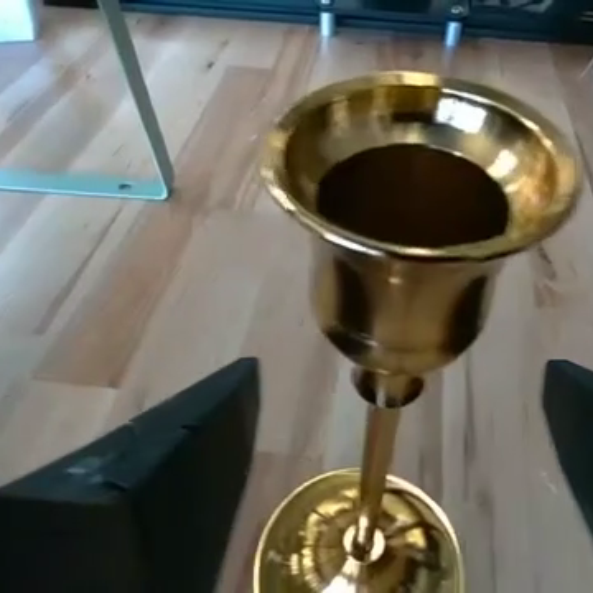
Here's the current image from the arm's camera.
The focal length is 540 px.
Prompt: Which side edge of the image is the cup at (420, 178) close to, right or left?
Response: Right.

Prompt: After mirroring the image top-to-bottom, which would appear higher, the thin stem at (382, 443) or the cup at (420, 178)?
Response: The thin stem.

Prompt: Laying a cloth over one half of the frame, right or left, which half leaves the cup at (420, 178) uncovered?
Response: Left.

